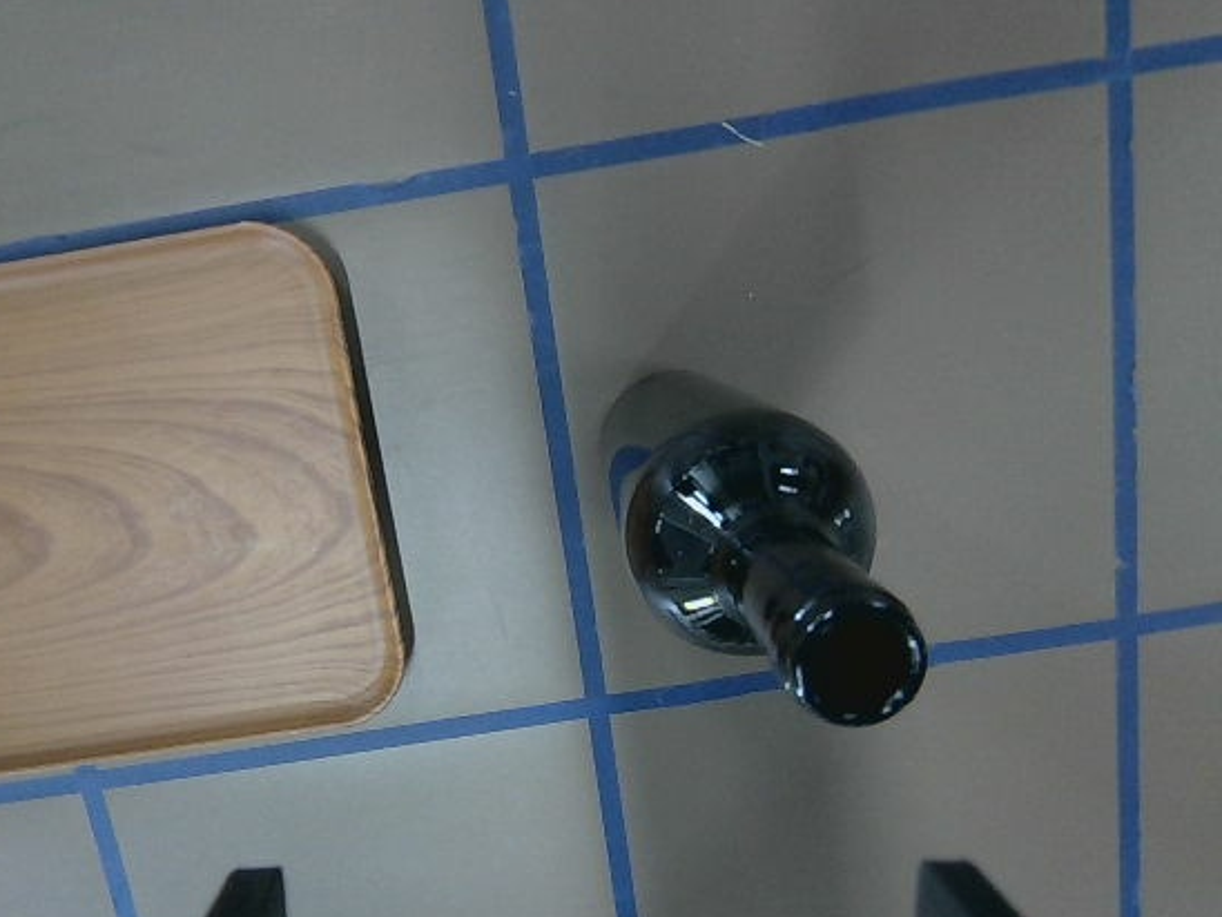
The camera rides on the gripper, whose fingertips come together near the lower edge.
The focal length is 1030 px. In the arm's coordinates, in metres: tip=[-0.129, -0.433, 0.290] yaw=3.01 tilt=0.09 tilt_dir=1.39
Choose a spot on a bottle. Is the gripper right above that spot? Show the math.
Bottle: at (743, 509)
Spot straight below the gripper: (549, 513)
Error right in the picture: about 0.049 m
Error up in the picture: about 0.036 m
Picture right, in the arm's axes = (cos(yaw), sin(yaw)) = (cos(3.01), sin(3.01)) = (-0.991, 0.131)
Picture up, in the arm's axes = (-sin(yaw), cos(yaw)) = (-0.131, -0.991)
Move = error right * picture right + error up * picture up = 0.049 * (-0.991, 0.131) + 0.036 * (-0.131, -0.991) = (-0.053, -0.029) m
New position = tip + move = (-0.129, -0.433) + (-0.053, -0.029) = (-0.182, -0.462) m
Length of the move = sqrt((-0.053)^2 + (-0.029)^2) = 0.060 m
Lined up (within 0.02 m)? 0.060 >= 0.02, so no
